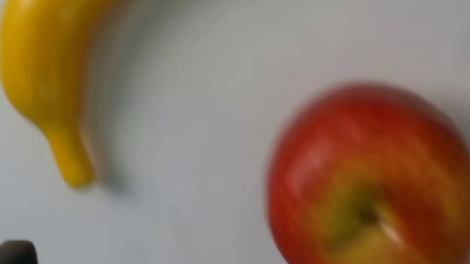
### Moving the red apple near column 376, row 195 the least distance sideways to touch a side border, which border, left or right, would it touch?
Right.

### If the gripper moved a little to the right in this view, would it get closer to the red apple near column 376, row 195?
Yes.

